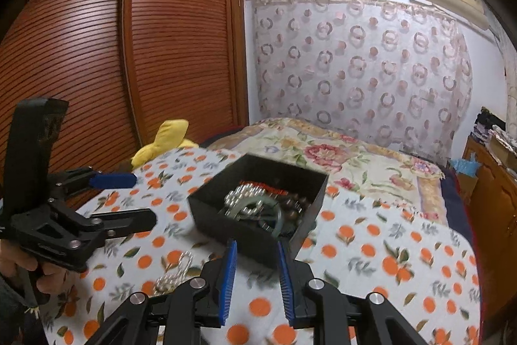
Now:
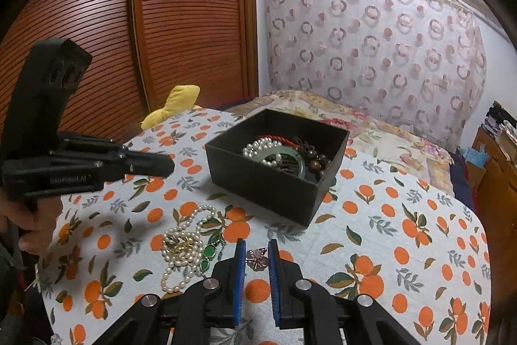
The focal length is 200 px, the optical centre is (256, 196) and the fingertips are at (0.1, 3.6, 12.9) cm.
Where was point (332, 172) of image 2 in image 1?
[311, 216]
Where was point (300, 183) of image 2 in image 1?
[274, 240]
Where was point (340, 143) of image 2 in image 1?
[319, 186]
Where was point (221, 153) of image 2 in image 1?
[202, 205]
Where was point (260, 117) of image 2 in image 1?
[241, 163]
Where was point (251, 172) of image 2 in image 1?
[230, 226]
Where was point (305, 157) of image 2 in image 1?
[283, 206]
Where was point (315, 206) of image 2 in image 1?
[293, 254]
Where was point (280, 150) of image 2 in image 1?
[260, 199]
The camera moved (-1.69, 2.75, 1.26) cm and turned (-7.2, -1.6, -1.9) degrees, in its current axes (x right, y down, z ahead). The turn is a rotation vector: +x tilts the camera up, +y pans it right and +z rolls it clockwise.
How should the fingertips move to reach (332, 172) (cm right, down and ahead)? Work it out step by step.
Same point in image 1: (311, 216)
Lens distortion: too large to triangulate
Estimated depth ≈ 20.3 cm
Right of the camera ≈ 8.2 cm
Down from the camera ≈ -2.6 cm
From the fingertips = (right, down, depth) - fingertips = (8.2, -2.6, 20.3) - (0.1, 3.6, 12.9) = (8.1, -6.2, 7.4) cm
Between the fingers? no
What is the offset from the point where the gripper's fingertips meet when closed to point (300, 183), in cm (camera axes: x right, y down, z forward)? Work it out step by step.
Same point in image 1: (274, 240)
Lens distortion: small
With the camera's turn undone = (274, 240) rotated by (7.2, 1.6, 1.9) degrees = (278, 215)
Shift in y = 215 - 183 = 32 px
Pixels from centre = 215 - 196 = 19 px
Depth = (focal length × move down - pixels from centre × move ahead) / shift = (200 × 2.75 - 19 × 1.26) / 32 = (550 - 23.94) / 32 = 526.06 / 32 = 16.4 cm
Right of the camera = (x - centre x) × depth / focal length = (300 - 256) × 16.4 / 200 = 3.6 cm
Down from the camera = (y - centre y) × depth / focal length = (183 - 196) × 16.4 / 200 = -1.1 cm
From the fingertips = (right, down, depth) - fingertips = (3.6, -1.1, 16.4) - (0.1, 3.6, 12.9) = (3.5, -4.7, 3.5) cm
Between the fingers? no
